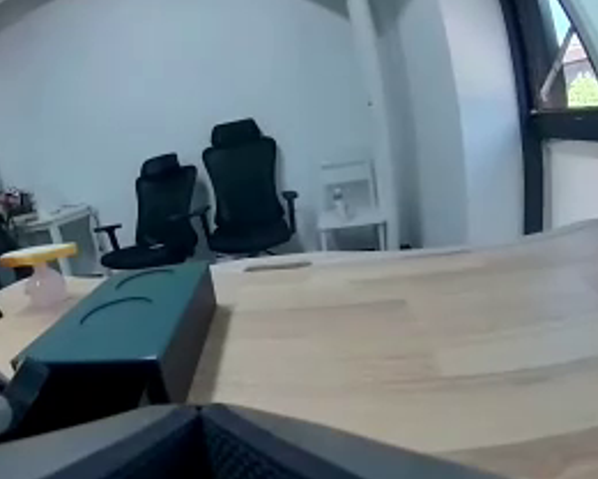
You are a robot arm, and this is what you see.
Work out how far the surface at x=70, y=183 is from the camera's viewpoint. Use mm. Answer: It's roughly 2497 millimeters from the lens.
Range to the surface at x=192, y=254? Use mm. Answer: The surface at x=192, y=254 sits about 2234 millimeters away.
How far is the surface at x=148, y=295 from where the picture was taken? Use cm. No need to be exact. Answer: Depth: 36 centimeters.
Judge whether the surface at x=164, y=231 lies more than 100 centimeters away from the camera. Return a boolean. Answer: true
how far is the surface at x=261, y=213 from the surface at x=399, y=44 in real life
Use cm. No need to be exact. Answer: About 139 centimeters.
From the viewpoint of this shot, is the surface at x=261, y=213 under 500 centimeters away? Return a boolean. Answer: true
